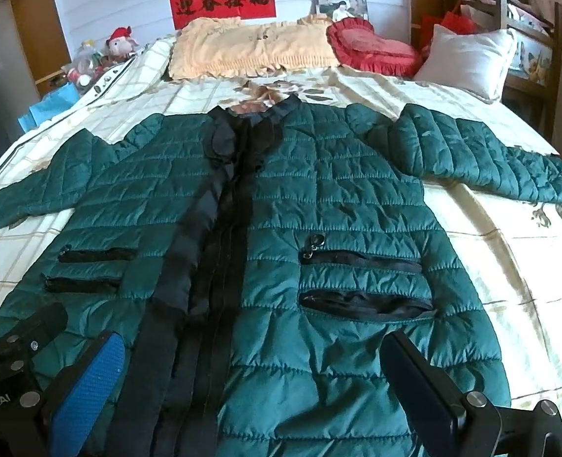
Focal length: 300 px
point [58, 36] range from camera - 108cm
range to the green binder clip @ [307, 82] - Not in this picture
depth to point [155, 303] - 21cm
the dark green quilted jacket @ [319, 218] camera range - 29cm
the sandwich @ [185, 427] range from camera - No sandwich in view
